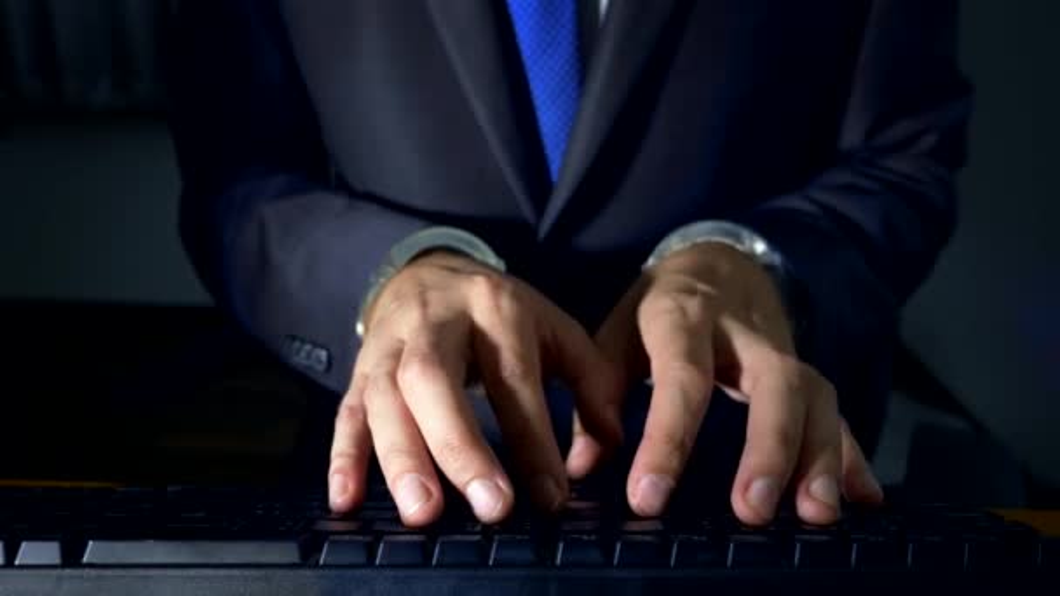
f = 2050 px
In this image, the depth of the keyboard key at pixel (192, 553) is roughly 0.814 metres.
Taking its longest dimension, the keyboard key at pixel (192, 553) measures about 0.086 metres.
